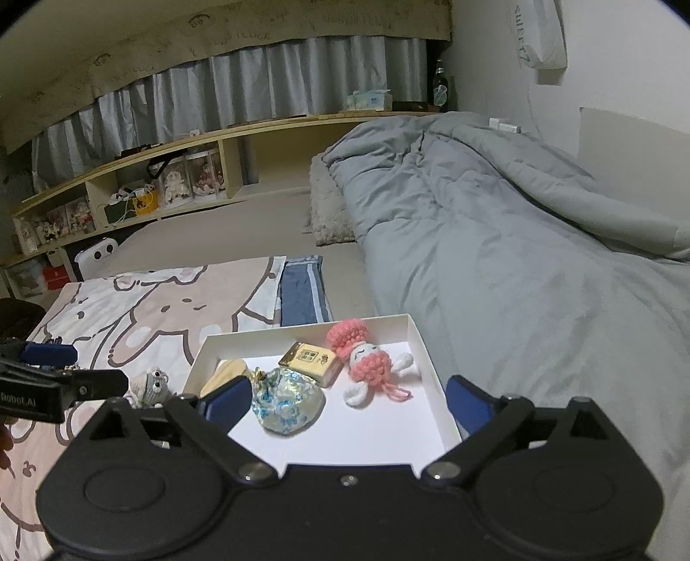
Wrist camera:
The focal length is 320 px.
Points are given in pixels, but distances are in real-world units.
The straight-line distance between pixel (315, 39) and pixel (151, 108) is 86.5 centimeters.
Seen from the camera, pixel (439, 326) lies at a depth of 41.8 centimeters.
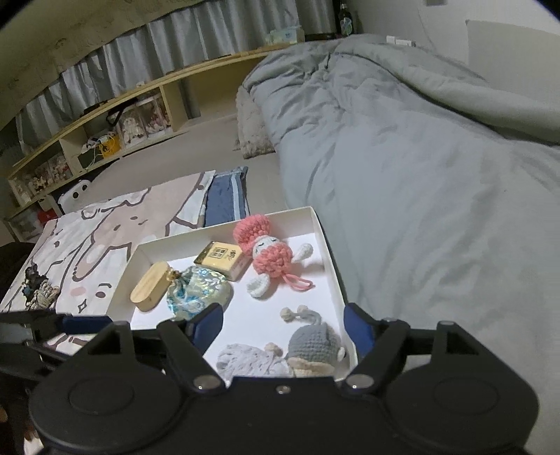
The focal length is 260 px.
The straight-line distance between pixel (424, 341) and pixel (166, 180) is 83.0 centimeters.
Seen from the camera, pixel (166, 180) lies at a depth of 75.0 centimeters.
